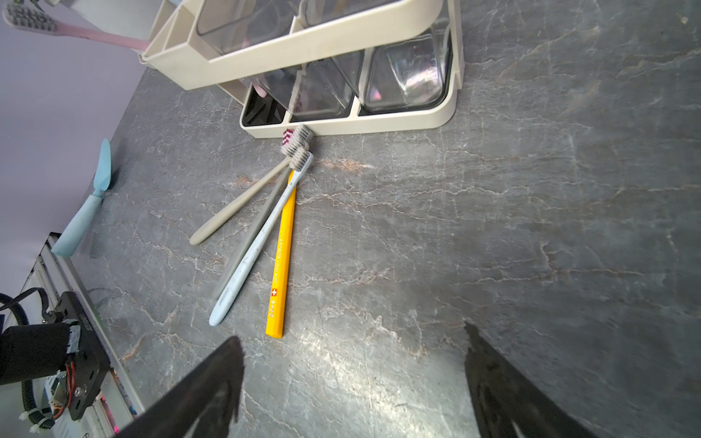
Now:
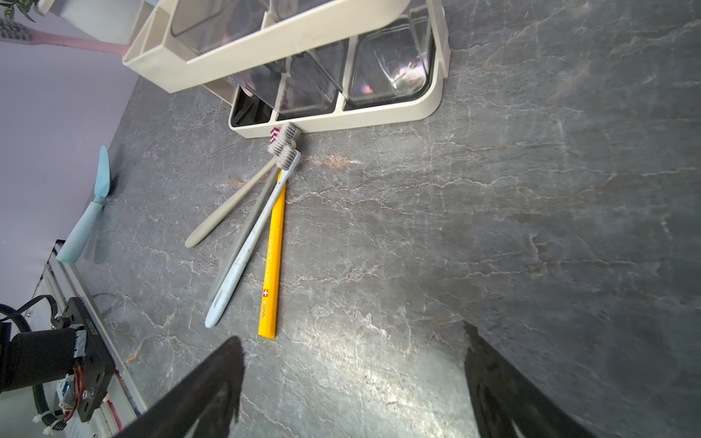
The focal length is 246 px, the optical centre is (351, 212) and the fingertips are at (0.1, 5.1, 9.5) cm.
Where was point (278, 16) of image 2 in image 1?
[306, 22]
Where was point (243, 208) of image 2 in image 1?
[251, 207]
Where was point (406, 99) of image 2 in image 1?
[421, 108]
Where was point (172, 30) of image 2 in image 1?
[197, 29]
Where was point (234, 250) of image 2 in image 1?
[241, 249]
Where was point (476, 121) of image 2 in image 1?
[489, 132]
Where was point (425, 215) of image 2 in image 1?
[437, 221]
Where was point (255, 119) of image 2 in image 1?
[267, 120]
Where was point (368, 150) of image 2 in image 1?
[381, 155]
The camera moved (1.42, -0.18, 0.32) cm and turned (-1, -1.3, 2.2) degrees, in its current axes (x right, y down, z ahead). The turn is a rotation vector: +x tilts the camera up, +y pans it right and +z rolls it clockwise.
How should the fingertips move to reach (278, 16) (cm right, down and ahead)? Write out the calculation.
Match in image 1: (306, 22)
Lens distortion: small
Corrected for the turn = (306, 22) rotated by (1, 1.3, -2.2) degrees = (304, 18)
Parallax in x = 304 - 278 = 26 px
Pixels from centre = 304 - 351 = -47 px
Depth = (focal length * move right - pixels from centre * move ahead) / parallax = (246 * 1.42 - (-47) * 0.32) / 26 = (349.32 - (-15.04)) / 26 = 364.36 / 26 = 14.0 cm
Right of the camera ≈ -4.2 cm
Down from the camera ≈ -10.4 cm
Offset = (right, down, depth) - fingertips = (-4.2, -10.4, 14.0) - (0.1, 5.1, 9.5) = (-4.3, -15.5, 4.5) cm
Between the fingers? no
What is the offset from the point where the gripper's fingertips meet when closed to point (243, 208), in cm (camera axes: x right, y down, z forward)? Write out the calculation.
Match in image 1: (251, 207)
Lens distortion: small
Corrected for the turn = (251, 207) rotated by (1, 1.3, -2.2) degrees = (257, 206)
Parallax in x = 257 - 243 = 14 px
Pixels from centre = 257 - 351 = -94 px
Depth = (focal length * move right - pixels from centre * move ahead) / parallax = (246 * 1.42 - (-94) * 0.32) / 14 = (349.32 - (-30.08)) / 14 = 379.4 / 14 = 27.1 cm
Right of the camera = (x - centre x) * depth / focal length = (243 - 351) * 27.1 / 246 = -11.9 cm
Down from the camera = (y - centre y) * depth / focal length = (208 - 212) * 27.1 / 246 = -0.4 cm
Offset = (right, down, depth) - fingertips = (-11.9, -0.4, 27.1) - (0.1, 5.1, 9.5) = (-12.0, -5.5, 17.6) cm
Between the fingers? no
